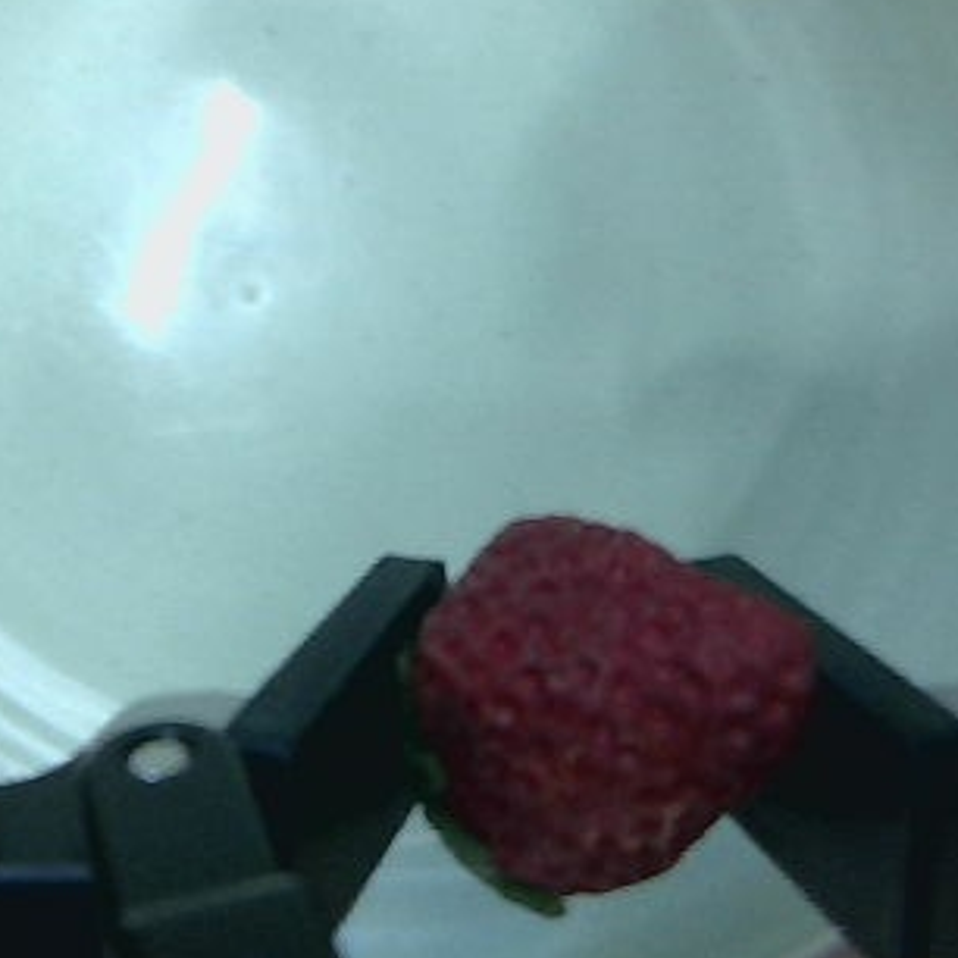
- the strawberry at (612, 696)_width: 1.1in
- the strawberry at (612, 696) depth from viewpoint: 4.6in
